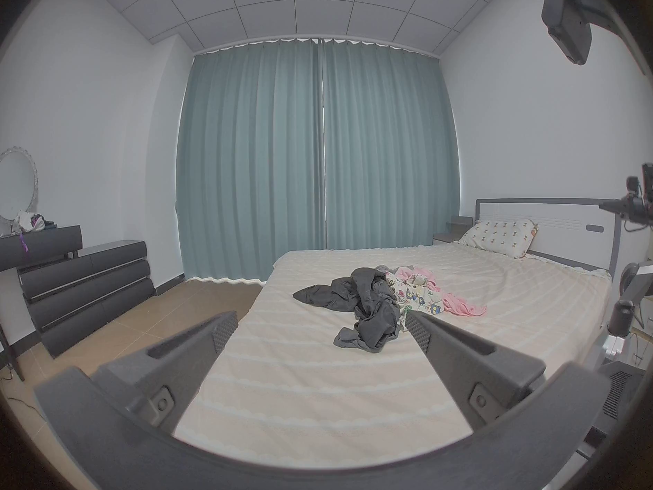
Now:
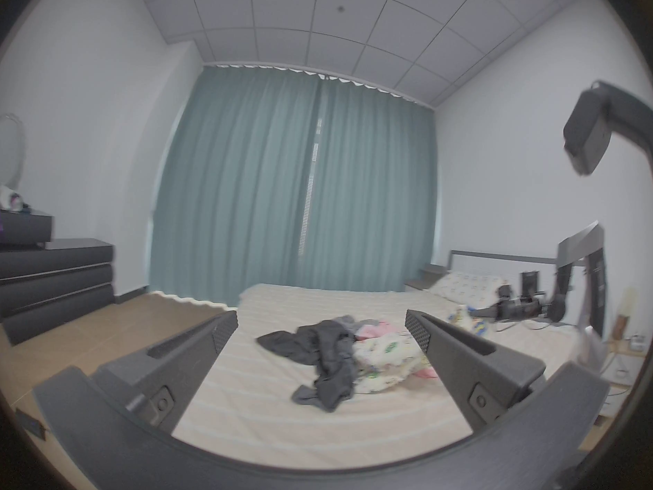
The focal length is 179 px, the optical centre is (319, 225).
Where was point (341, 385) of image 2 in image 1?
[384, 323]
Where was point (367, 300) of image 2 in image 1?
[398, 254]
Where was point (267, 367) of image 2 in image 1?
[307, 318]
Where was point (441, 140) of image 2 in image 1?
[451, 87]
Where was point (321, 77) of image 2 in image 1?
[315, 41]
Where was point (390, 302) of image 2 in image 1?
[421, 254]
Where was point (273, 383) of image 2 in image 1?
[314, 331]
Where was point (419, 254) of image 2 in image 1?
[445, 206]
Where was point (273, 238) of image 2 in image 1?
[296, 207]
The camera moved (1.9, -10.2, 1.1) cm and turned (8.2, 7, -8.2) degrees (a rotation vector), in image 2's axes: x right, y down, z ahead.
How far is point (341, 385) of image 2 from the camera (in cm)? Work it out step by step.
Same point in image 1: (384, 323)
Lens distortion: too large to triangulate
Depth by eye ≈ 37.8 cm
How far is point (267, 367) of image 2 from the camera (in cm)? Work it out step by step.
Same point in image 1: (307, 318)
Lens distortion: too large to triangulate
Depth by eye ≈ 48.6 cm
